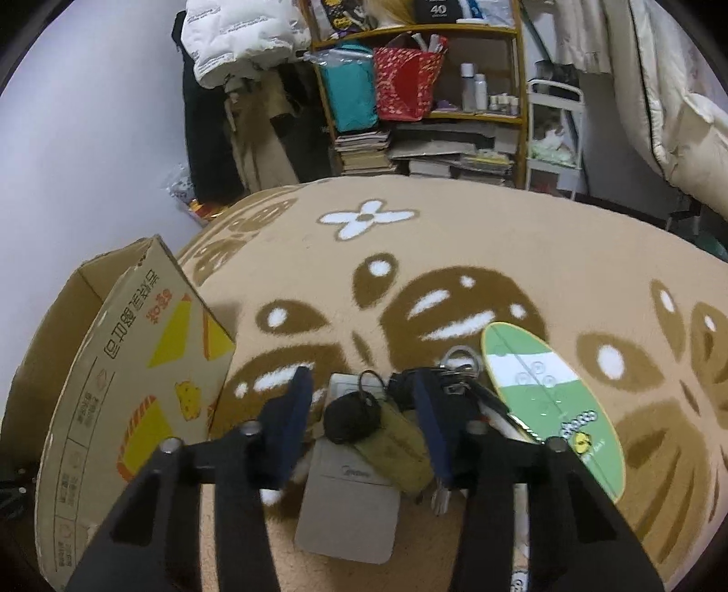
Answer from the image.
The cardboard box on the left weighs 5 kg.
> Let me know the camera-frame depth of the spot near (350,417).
about 5.2 in
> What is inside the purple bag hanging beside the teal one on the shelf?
That bag is red, not purple.
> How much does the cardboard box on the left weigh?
The cardboard box weighs 5 kg.
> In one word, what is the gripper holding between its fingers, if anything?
Nothing
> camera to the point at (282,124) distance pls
about 33.8 in
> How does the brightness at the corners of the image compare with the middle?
The corners are darker than the middle.
